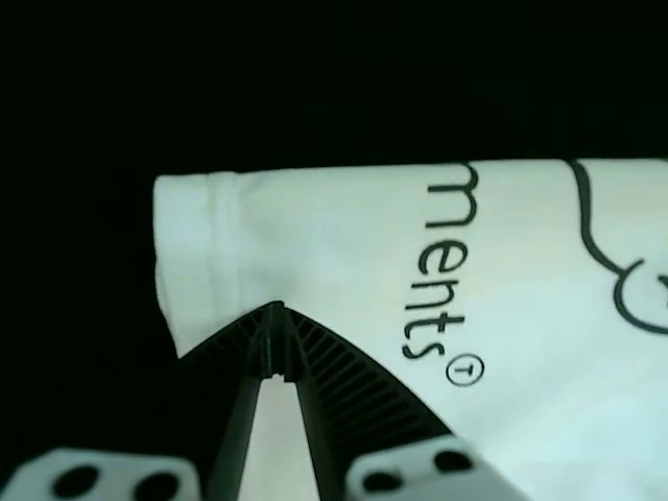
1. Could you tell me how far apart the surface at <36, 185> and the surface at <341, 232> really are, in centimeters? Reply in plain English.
approx 9 cm
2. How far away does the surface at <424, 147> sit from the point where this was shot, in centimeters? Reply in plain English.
That's 15 cm.
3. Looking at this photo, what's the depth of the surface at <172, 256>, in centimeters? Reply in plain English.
14 cm, roughly.
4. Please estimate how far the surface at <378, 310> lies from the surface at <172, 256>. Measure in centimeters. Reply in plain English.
approx 7 cm
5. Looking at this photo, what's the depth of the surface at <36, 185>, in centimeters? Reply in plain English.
That's 13 cm.
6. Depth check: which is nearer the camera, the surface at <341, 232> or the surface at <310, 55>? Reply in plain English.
The surface at <310, 55>, I think.
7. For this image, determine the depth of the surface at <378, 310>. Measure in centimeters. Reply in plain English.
Looks like 16 cm.
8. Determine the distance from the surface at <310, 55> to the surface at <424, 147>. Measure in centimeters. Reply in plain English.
Somewhere around 4 cm.
